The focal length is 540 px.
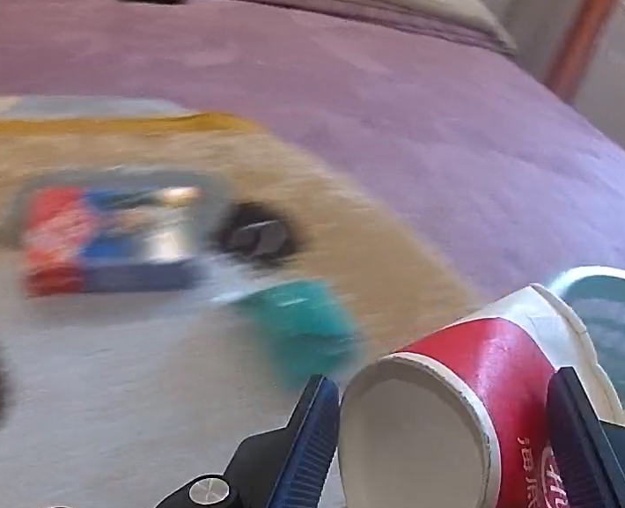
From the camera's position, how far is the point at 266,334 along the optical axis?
248mm

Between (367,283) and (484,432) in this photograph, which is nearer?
(484,432)

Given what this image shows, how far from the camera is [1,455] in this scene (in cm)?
17.8

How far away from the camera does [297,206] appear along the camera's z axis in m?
0.33

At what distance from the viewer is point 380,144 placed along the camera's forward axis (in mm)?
907

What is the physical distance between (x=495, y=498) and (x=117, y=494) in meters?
0.15

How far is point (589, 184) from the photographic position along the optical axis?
1.05 metres

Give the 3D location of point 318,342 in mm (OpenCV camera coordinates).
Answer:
(2, 39, 238)

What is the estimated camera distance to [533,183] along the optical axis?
955 mm

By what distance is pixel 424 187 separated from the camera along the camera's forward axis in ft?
2.71

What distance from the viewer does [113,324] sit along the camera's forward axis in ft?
0.79

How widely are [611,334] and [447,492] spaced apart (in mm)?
445

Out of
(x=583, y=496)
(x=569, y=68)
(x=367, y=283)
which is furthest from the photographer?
(x=569, y=68)

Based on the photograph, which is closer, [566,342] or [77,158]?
[566,342]

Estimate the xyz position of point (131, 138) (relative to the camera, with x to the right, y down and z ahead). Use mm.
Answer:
(-126, -76, 350)

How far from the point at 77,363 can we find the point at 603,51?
2.48 meters

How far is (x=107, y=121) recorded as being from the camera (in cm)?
36.3

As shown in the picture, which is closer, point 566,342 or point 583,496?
point 583,496

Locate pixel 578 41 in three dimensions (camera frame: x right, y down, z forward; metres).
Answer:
(1.149, -0.971, 2.083)

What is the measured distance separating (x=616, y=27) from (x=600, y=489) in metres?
2.50

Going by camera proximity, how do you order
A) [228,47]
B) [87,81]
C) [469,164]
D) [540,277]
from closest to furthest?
[540,277], [87,81], [469,164], [228,47]

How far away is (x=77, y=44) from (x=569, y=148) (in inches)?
44.86

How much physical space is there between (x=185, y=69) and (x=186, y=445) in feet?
2.90
